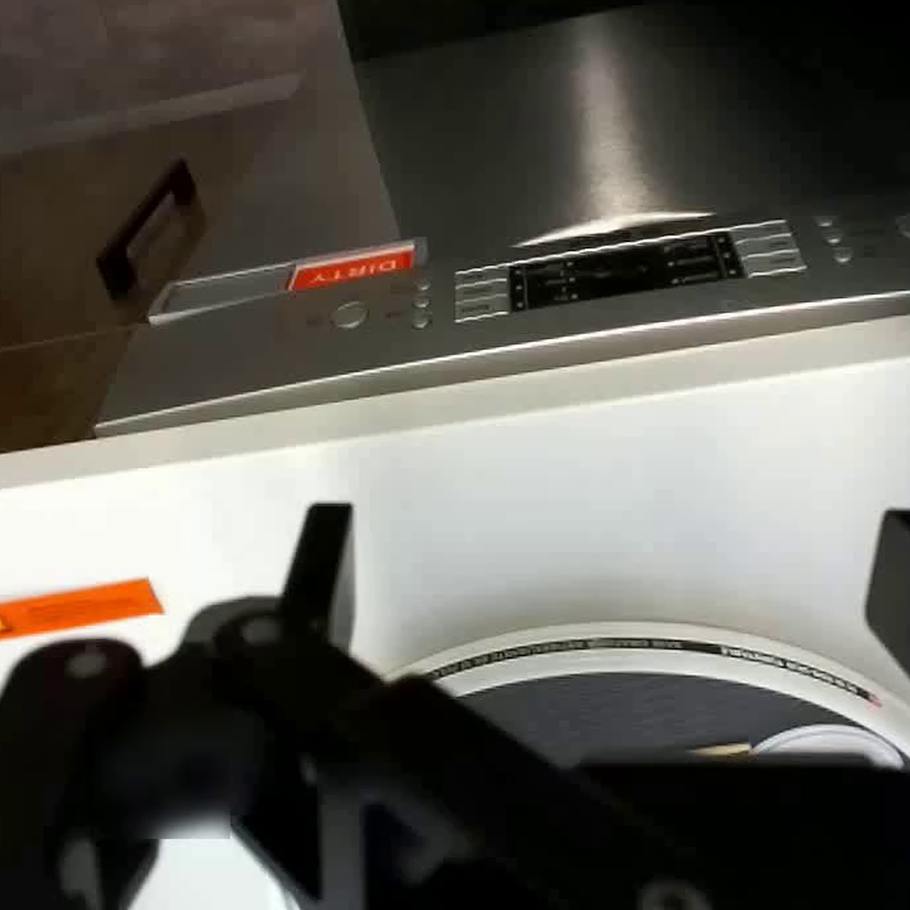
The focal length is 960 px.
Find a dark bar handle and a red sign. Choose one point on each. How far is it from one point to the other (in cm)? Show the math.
Dark bar handle: at (174, 184), depth ≈ 84.9 cm
Red sign: at (384, 261), depth ≈ 60.1 cm
Offset across the image ≈ 22.7 cm
Depth offset = 84.9 − 60.1 = 24.8 cm
Total distance = √(offset across the image² + depth offset²) = √(22.7² + 24.8²) = 33.6 cm
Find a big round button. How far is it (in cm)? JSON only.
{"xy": [349, 316], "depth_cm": 54.1}
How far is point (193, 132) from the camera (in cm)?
109.3
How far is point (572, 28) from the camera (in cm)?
105.4
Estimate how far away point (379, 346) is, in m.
0.513
